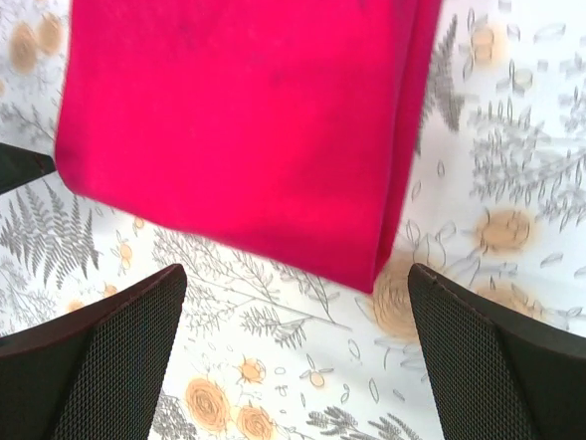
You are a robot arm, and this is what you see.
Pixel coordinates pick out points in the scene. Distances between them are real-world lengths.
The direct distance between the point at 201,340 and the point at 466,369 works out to two hundred ten millimetres.
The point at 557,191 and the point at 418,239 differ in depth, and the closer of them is the point at 557,191.
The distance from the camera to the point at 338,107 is one hundred sixty-eight millimetres.
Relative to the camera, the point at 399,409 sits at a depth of two hundred six millimetres.
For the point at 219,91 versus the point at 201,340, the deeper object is the point at 201,340.
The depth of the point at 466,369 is ninety-seven millimetres.
